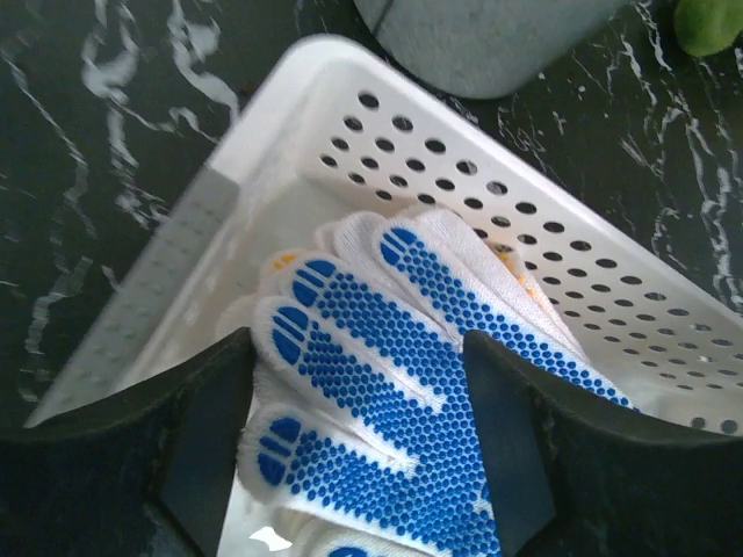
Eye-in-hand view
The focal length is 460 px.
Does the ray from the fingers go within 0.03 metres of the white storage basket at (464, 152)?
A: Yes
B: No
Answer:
B
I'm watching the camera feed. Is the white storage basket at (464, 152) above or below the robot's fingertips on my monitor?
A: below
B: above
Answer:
B
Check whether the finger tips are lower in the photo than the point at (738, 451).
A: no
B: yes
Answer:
A
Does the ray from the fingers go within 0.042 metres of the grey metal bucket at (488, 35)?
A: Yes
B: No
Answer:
B
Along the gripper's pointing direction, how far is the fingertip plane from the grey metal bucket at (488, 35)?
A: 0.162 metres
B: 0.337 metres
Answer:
A
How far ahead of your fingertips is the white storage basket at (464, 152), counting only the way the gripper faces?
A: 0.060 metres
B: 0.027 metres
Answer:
A
